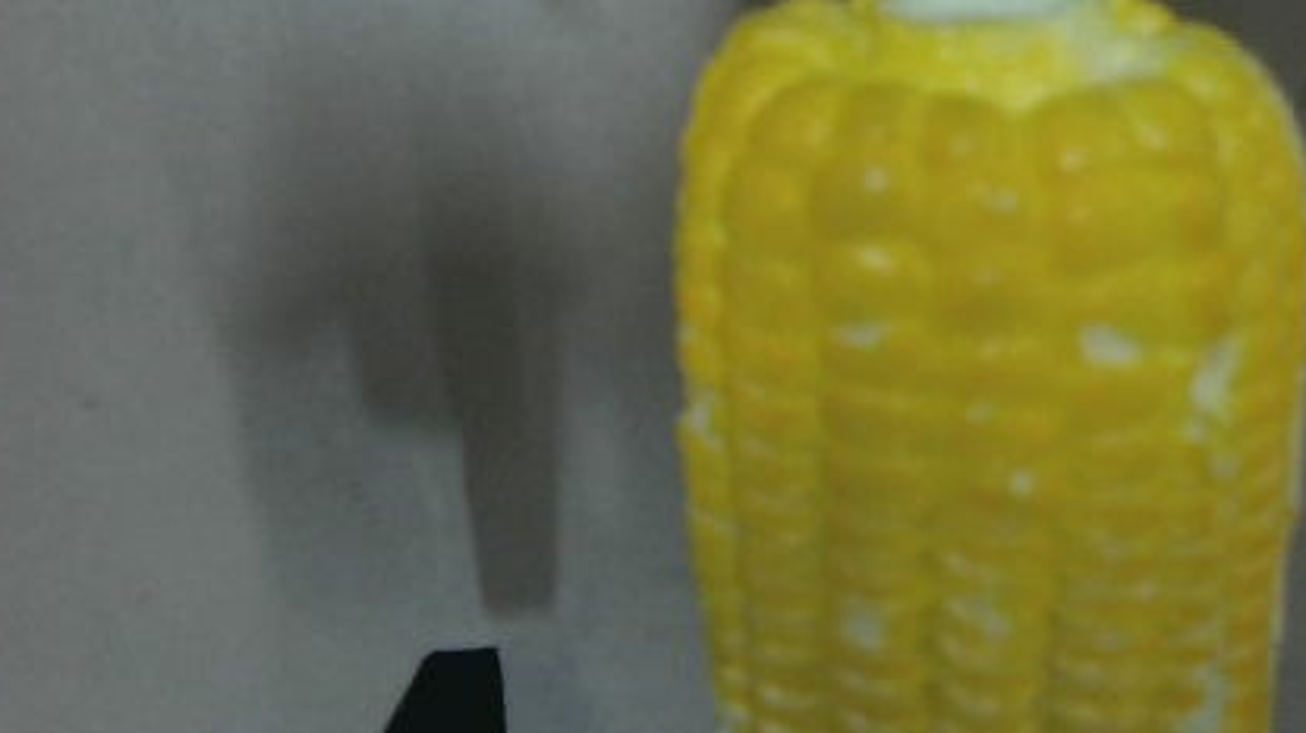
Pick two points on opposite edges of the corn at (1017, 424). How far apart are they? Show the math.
True span ~ 4.7 cm
Opposite edges: (681, 424), (1301, 424)
Apparent span = 1301 - 681 = 620 px
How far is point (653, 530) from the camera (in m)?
0.154
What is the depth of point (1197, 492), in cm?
10.2
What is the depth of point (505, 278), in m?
0.142
